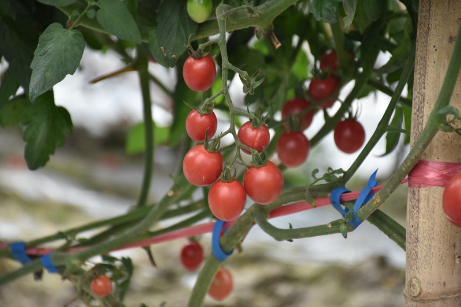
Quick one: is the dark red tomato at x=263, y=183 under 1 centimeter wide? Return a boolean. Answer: false
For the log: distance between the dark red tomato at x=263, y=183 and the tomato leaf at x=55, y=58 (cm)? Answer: 15 centimeters
